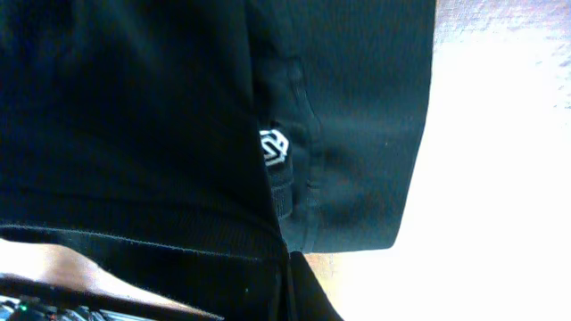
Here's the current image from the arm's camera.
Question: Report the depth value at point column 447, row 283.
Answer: Somewhere near 24.9 cm.

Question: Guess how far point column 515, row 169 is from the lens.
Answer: 16.5 cm, roughly.

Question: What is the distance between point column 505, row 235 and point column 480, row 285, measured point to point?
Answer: Roughly 6.9 cm in a straight line.

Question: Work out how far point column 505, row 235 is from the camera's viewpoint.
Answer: The camera is 19.9 cm from point column 505, row 235.

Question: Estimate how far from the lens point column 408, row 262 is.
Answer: Somewhere near 24.1 cm.

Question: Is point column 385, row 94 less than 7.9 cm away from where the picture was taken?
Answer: No.

